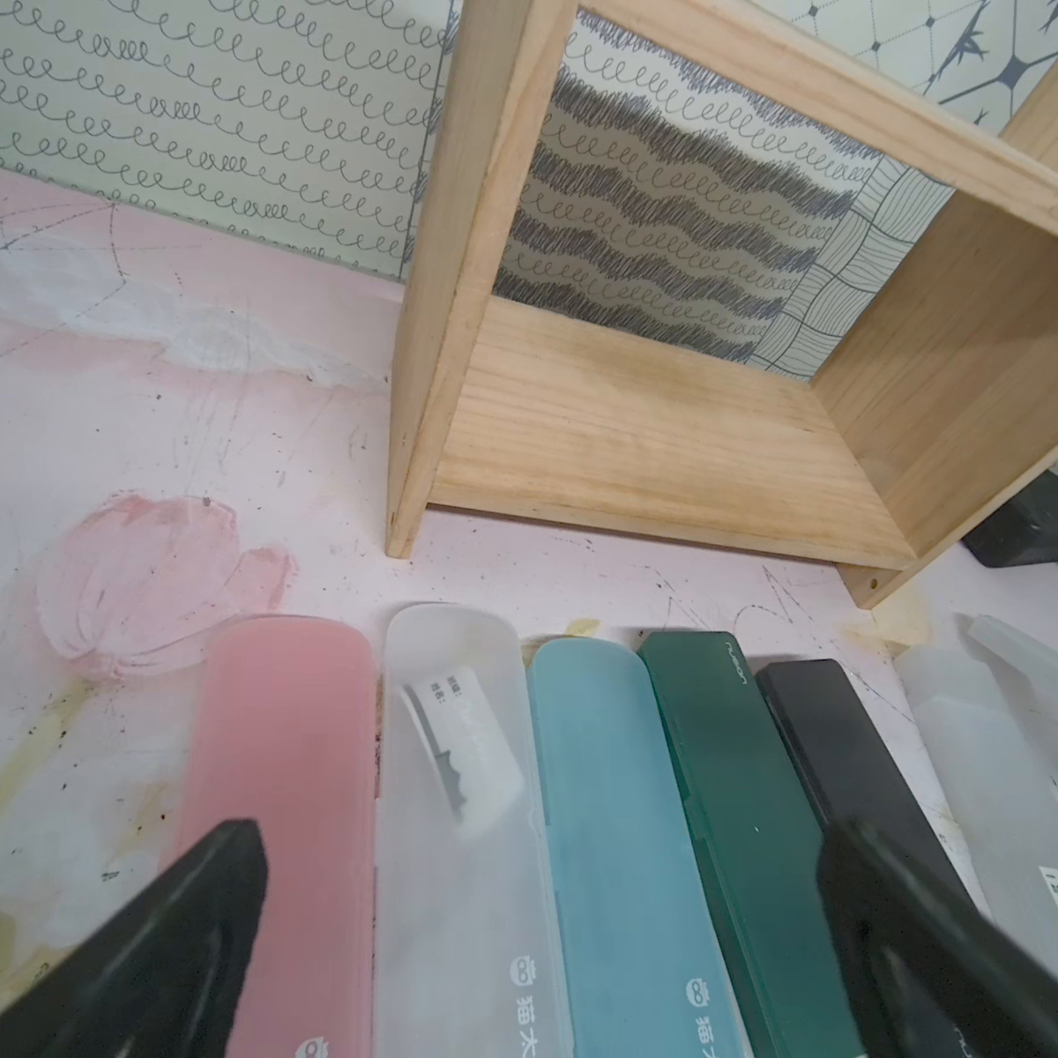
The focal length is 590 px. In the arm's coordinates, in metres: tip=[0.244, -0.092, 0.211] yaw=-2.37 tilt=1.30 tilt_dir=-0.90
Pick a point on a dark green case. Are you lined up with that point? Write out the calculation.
Dark green case: pixel (756, 835)
Spot straight below the gripper: (377, 1035)
Gap right in the picture ≈ 0.175 m
Gap up in the picture ≈ 0.079 m
Picture right, in the arm's axes = (cos(yaw), sin(yaw)) = (cos(-2.37), sin(-2.37)) = (-0.717, -0.697)
Picture up, in the arm's axes = (-sin(yaw), cos(yaw)) = (0.697, -0.717)
Move = gap right * picture right + gap up * picture up = 0.175 * (-0.717, -0.697) + 0.079 * (0.697, -0.717) = (-0.070, -0.179) m
Goal = tip + move = (0.244, -0.092) + (-0.070, -0.179) = (0.174, -0.271) m
Distance to move = sqrt((-0.070)^2 + (-0.179)^2) = 0.192 m
Lined up (within 0.02 m)? 0.192 >= 0.02, so no
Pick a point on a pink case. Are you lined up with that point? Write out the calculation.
Pink case: pixel (286, 725)
Spot straight below the gripper: (377, 1035)
Gap right in the picture ≈ -0.061 m
Gap up in the picture ≈ 0.098 m
Picture right, in the arm's axes = (cos(yaw), sin(yaw)) = (cos(-2.37), sin(-2.37)) = (-0.717, -0.697)
Picture up, in the arm's axes = (-sin(yaw), cos(yaw)) = (0.697, -0.717)
Move = gap right * picture right + gap up * picture up = -0.061 * (-0.717, -0.697) + 0.098 * (0.697, -0.717) = (0.112, -0.028) m
Goal = tip + move = (0.244, -0.092) + (0.112, -0.028) = (0.356, -0.120) m
Distance to move = sqrt(0.112^2 + (-0.028)^2) = 0.115 m
Lined up (within 0.02 m)? 0.115 >= 0.02, so no
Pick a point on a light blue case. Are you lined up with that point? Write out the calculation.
Light blue case: pixel (644, 964)
Spot straight below the gripper: (377, 1035)
Gap right in the picture ≈ 0.109 m
Gap up in the picture ≈ 0.026 m
Picture right, in the arm's axes = (cos(yaw), sin(yaw)) = (cos(-2.37), sin(-2.37)) = (-0.717, -0.697)
Picture up, in the arm's axes = (-sin(yaw), cos(yaw)) = (0.697, -0.717)
Move = gap right * picture right + gap up * picture up = 0.109 * (-0.717, -0.697) + 0.026 * (0.697, -0.717) = (-0.060, -0.095) m
Goal = tip + move = (0.244, -0.092) + (-0.060, -0.095) = (0.184, -0.187) m
Distance to move = sqrt((-0.060)^2 + (-0.095)^2) = 0.112 m
Lined up (within 0.02 m)? 0.112 >= 0.02, so no
